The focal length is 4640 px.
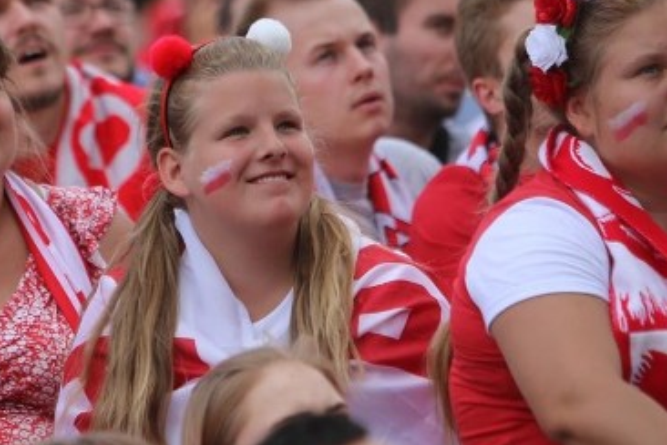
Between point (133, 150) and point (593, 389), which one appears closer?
point (593, 389)

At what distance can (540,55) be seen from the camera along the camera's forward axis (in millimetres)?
9526

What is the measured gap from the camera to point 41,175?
12.3m

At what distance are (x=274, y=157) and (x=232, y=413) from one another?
1.48m

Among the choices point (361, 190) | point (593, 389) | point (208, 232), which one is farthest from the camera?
point (361, 190)

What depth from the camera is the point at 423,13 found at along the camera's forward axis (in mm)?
14413

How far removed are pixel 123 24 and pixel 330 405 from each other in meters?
7.18

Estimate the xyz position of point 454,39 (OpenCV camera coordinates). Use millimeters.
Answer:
(352, -532, 13485)

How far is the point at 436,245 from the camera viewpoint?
11849 mm

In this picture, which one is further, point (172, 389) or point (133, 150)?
point (133, 150)

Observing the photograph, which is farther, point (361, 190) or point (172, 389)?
point (361, 190)

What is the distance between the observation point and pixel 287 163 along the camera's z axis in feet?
33.6

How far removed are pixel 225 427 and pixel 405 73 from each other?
575 centimetres

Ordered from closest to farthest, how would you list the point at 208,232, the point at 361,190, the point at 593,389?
the point at 593,389 → the point at 208,232 → the point at 361,190

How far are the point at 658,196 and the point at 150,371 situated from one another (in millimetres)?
1183

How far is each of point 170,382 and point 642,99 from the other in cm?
134

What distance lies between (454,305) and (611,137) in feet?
1.58

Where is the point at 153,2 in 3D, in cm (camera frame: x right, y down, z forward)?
(-88, -108, 2283)

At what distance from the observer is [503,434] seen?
933cm

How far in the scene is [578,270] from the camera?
29.6 feet

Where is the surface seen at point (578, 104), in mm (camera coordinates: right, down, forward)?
(506, -243, 9591)

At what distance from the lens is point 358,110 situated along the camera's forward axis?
12.6 metres

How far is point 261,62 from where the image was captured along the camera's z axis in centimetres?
1045
